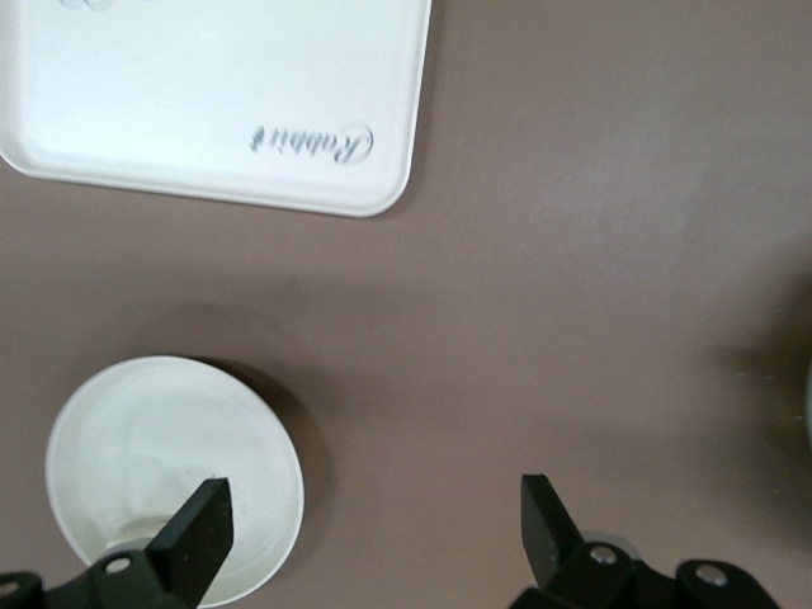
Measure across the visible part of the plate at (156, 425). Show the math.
Physical size ≈ 19.9 cm
Edge pixels: (52, 430), (300, 520)
Size in the image = √((300 - 52)² + (520 - 430)²) = 264 px
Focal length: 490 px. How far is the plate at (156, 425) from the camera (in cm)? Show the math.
Depth = focal length × physical size / size in the image = 490 × 19.9 / 264 = 36.9 cm
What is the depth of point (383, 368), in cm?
36.2
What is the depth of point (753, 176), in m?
0.32
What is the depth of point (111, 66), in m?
0.35
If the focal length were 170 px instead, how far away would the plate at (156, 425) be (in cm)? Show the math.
Depth = focal length × physical size / size in the image = 170 × 19.9 / 264 = 12.8 cm
